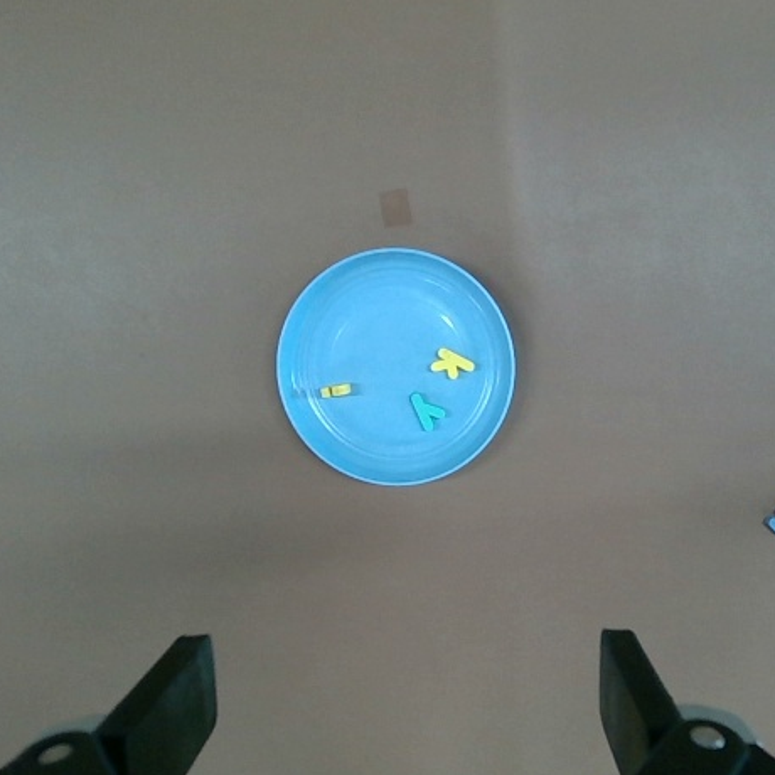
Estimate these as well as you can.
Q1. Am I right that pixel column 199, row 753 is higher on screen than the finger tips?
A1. No

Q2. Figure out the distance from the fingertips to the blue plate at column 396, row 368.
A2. Roughly 406 millimetres

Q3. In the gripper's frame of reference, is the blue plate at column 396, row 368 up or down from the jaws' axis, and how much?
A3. Up: 53 millimetres

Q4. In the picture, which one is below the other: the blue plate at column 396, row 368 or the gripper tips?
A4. The gripper tips

